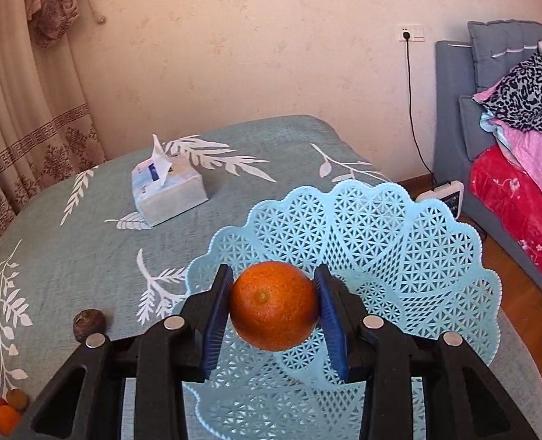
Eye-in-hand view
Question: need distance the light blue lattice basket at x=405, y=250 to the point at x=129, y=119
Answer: 119.2 centimeters

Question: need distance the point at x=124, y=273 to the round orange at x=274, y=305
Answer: 25.3 centimeters

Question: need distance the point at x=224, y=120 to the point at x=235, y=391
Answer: 111.3 centimeters

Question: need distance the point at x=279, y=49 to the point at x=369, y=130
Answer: 59.1 centimeters

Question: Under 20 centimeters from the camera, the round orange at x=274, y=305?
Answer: Yes

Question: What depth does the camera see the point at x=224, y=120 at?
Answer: 110.4 centimeters

